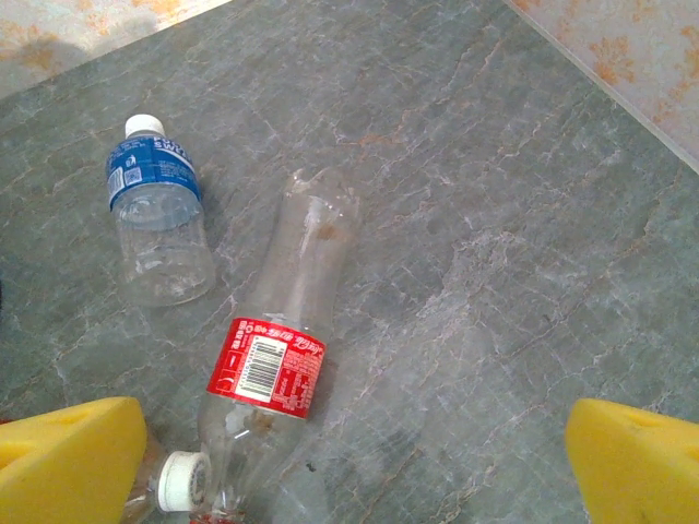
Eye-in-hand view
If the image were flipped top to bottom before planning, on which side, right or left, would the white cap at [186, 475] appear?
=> left
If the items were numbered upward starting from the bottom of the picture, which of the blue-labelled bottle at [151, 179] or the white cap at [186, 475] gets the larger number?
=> the blue-labelled bottle
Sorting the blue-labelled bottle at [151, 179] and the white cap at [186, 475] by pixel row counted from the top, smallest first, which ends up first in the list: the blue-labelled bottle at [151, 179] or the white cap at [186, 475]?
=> the blue-labelled bottle
